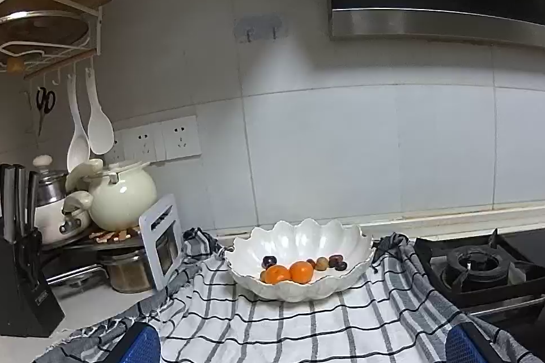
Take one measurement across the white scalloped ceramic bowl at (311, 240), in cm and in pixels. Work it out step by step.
Physical size ≈ 27.1 cm
Edges: (230, 266), (371, 254)
Apparent size = √((371 - 230)² + (266 - 254)²) = 142 px
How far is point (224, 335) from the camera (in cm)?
52.1
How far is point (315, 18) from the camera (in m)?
0.650
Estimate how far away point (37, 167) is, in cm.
60.9
